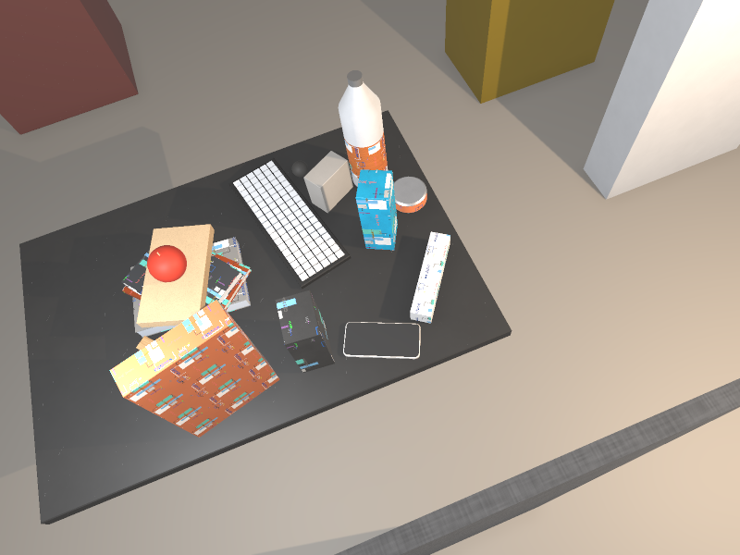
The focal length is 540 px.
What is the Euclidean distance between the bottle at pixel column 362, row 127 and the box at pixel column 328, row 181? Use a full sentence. The direct distance between the bottle at pixel column 362, row 127 and the box at pixel column 328, row 181 works out to 16 cm.
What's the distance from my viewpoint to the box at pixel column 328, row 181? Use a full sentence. The distance from the camera to the box at pixel column 328, row 181 is 121 cm.
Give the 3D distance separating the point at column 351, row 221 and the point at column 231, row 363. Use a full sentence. In the real scene, the point at column 351, row 221 and the point at column 231, row 363 are separated by 48 cm, point to point.
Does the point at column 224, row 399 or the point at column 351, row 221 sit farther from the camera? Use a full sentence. For the point at column 224, row 399 versus the point at column 351, row 221, the deeper object is the point at column 351, row 221.
